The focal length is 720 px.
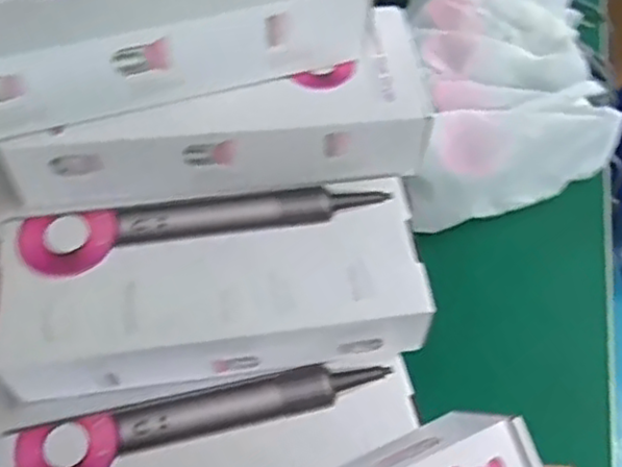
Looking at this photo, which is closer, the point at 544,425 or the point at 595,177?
the point at 544,425

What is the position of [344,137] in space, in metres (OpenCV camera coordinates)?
(0.028, -0.081, 0.607)

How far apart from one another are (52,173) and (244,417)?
10.29 inches

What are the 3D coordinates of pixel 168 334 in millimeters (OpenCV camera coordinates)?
(-115, 81, 580)

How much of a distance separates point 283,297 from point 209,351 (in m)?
0.09

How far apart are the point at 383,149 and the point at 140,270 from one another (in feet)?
0.76

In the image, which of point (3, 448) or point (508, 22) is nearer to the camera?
point (3, 448)

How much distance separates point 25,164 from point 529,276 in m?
0.60

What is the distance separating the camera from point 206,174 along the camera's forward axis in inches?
24.12

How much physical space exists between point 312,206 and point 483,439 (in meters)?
0.28

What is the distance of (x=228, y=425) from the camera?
0.61m

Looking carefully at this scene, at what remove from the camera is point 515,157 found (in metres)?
0.86

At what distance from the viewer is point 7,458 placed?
59.7 centimetres

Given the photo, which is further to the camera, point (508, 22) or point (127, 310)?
point (508, 22)

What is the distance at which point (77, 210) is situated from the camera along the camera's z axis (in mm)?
621

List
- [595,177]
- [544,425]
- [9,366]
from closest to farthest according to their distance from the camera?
[9,366] → [544,425] → [595,177]

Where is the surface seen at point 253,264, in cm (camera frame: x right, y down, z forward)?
(-4.7, 2.5, 59.0)

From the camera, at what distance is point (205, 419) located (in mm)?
614

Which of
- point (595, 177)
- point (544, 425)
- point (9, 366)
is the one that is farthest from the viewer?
point (595, 177)

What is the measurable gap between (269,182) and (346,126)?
8.8 cm

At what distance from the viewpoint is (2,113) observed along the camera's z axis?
53.9cm

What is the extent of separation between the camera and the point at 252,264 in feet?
1.94

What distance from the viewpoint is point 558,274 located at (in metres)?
0.90
